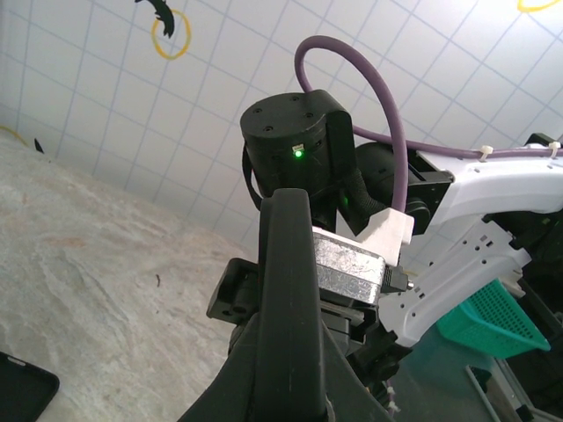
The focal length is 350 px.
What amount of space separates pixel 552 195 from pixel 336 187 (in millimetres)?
248

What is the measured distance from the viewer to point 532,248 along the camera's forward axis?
39.1 cm

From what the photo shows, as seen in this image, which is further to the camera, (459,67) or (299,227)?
(459,67)

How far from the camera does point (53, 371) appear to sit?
0.370 m

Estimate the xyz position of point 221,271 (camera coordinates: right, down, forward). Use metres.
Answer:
(-0.108, 0.106, 0.626)

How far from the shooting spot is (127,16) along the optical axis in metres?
0.585

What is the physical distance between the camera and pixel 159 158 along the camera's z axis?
0.712 meters

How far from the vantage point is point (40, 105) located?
662mm

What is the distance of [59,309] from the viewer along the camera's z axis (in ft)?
1.395

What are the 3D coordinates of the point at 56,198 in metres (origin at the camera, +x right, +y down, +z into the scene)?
(-0.373, -0.024, 0.570)

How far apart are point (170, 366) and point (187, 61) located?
1.653 ft

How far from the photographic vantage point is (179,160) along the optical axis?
71.3 cm

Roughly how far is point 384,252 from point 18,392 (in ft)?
1.285

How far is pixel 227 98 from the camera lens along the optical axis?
650mm

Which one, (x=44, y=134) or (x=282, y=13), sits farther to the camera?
(x=44, y=134)

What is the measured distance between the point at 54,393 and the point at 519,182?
0.504 m

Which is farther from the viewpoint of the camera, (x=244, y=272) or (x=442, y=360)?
(x=442, y=360)
